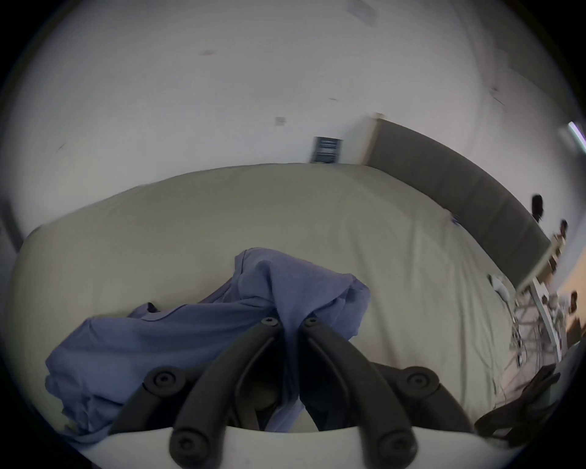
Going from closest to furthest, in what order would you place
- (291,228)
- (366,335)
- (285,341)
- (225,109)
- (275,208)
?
(285,341)
(366,335)
(291,228)
(275,208)
(225,109)

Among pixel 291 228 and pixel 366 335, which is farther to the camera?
pixel 291 228

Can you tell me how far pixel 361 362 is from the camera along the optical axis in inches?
2.17

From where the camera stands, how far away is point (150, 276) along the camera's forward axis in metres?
0.230

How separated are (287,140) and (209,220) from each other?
575mm

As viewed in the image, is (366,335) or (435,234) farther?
(435,234)

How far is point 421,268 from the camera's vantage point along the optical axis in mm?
332

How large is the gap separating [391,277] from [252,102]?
745 millimetres

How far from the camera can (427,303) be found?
264mm

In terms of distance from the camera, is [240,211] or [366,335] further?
[240,211]

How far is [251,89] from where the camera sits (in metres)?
0.505

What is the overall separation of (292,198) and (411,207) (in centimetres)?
43.8

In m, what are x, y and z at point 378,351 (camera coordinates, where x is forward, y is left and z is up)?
(0.196, -0.124, -0.170)

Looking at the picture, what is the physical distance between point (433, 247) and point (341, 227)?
29.3cm

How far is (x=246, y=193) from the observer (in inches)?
18.72

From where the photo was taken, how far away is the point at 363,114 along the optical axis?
76.3cm

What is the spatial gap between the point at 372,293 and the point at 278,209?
11.35 inches

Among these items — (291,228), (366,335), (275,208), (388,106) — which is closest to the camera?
(366,335)

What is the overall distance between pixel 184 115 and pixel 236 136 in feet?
0.759

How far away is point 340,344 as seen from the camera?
69 mm

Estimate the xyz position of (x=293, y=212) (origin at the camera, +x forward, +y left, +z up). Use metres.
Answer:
(0.427, 0.000, 0.057)

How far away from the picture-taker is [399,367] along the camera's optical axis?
0.175 metres

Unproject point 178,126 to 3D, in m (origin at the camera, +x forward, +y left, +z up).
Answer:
(0.451, 0.411, 0.391)
